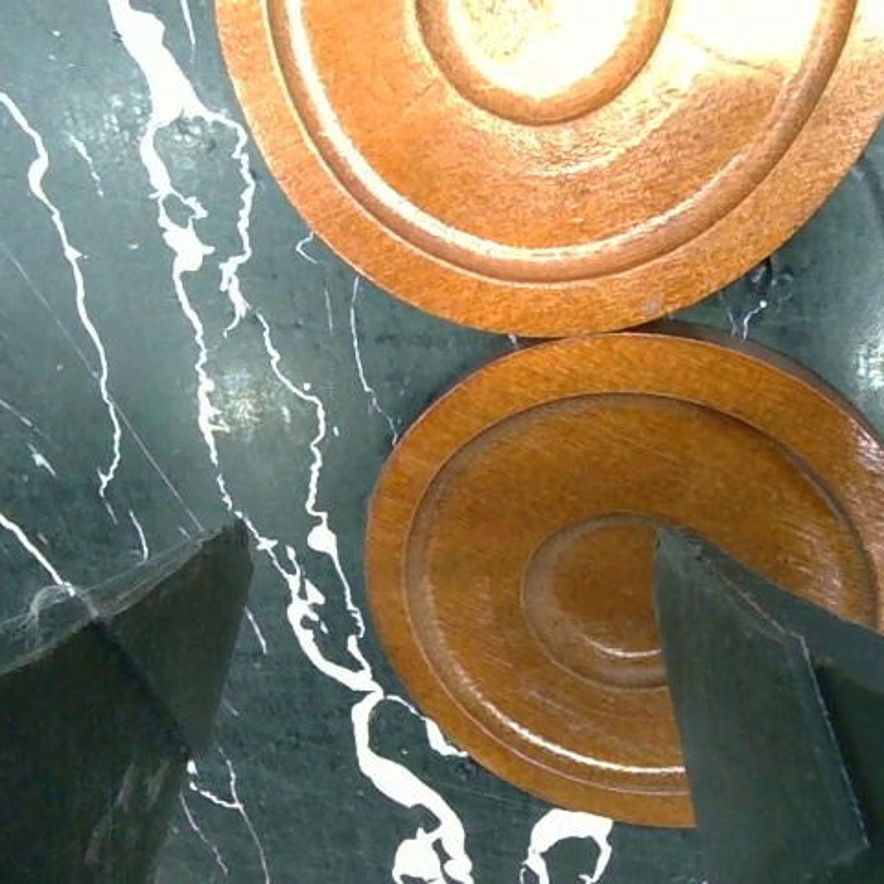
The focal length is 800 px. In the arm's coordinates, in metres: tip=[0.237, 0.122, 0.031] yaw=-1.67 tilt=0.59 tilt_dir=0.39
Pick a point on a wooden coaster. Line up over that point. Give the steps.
Wooden coaster: at (612, 433)
Where the gripper would land: (462, 520)
Gap right in the picture ≈ 0.029 m
Gap up in the picture ≈ 0.021 m
Picture right, in the arm's axes = (cos(yaw), sin(yaw)) = (cos(-1.67), sin(-1.67)) = (-0.099, -0.995)
Picture up, in the arm's axes = (-sin(yaw), cos(yaw)) = (0.995, -0.099)
Move = gap right × picture right + gap up × picture up = 0.029 × (-0.099, -0.995) + 0.021 × (0.995, -0.099) = (0.018, -0.031) m
Goal = tip + move = (0.237, 0.122) + (0.018, -0.031) = (0.255, 0.091) m
Distance to move = √(0.018² + (-0.031)²) = 0.036 m
Lined up before moving (within 0.02 m)? 0.036 ≥ 0.02, so no
